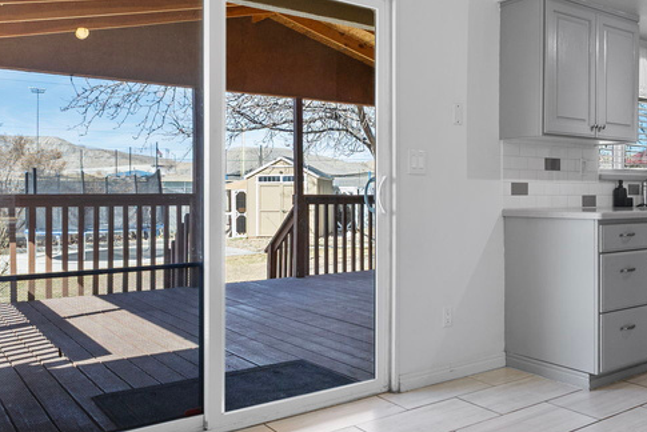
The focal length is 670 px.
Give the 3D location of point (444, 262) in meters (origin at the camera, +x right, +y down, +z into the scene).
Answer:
(0.69, 0.26, 3.73)

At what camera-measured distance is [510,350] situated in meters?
4.00

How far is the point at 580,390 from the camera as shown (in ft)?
11.5

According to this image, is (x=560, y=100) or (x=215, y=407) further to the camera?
(x=560, y=100)

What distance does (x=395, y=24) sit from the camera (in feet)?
11.4

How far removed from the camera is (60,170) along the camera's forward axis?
268 cm

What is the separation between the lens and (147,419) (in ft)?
9.40

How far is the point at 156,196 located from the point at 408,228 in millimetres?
1355

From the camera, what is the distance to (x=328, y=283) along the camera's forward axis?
13.0ft

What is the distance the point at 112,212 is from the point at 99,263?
210 mm

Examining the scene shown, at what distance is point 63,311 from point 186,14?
1330 mm

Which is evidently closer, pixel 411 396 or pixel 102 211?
pixel 102 211

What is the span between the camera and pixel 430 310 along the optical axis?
368cm

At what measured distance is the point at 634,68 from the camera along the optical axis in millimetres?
4251

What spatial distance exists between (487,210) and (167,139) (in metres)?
1.96

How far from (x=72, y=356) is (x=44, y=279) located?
1.10ft

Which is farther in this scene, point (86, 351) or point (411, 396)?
point (411, 396)

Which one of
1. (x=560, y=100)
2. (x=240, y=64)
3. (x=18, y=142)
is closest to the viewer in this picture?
(x=18, y=142)

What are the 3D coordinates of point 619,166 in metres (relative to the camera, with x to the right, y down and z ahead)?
(2.25, -0.38, 4.88)

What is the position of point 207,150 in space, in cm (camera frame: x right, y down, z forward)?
(-50, -29, 296)

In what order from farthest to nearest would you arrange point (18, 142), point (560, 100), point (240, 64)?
point (560, 100) > point (240, 64) > point (18, 142)

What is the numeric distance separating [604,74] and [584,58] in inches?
9.3

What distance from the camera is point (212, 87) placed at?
2959mm
